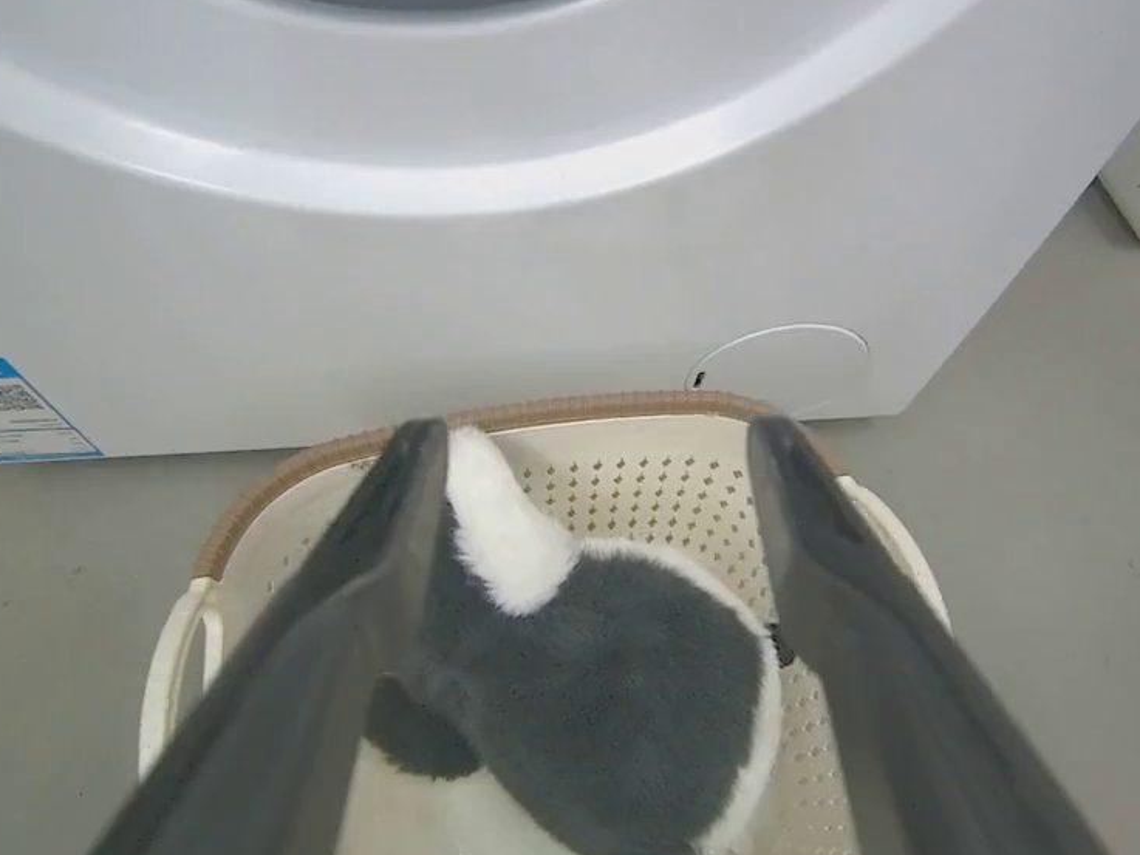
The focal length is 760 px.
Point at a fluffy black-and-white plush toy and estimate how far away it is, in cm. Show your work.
Pixel: (590, 674)
Edges: (518, 800), (642, 543)
Apparent size = √((642 − 518)² + (800 − 543)²) = 285 px
Physical size ≈ 12.6 cm
Distance from the camera = focal length × physical size / apparent size = 760 × 12.6 / 285 = 33.6 cm
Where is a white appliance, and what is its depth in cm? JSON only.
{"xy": [218, 153], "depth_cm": 30.4}
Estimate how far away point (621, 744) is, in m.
0.315
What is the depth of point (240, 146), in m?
0.306
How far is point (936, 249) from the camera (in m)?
0.381
